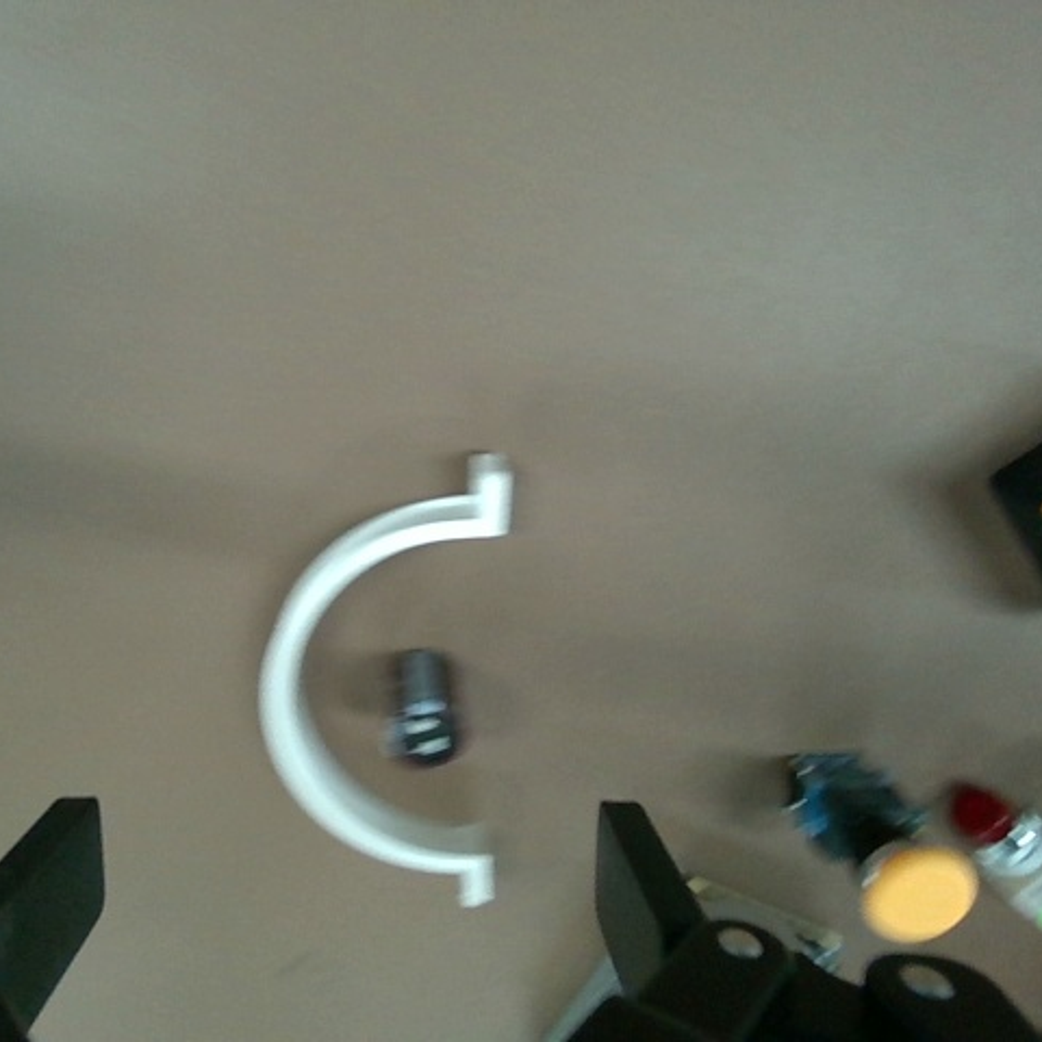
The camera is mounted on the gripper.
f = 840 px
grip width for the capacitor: 2.5 centimetres.
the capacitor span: 4.9 centimetres.
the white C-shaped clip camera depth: 33.4 centimetres.
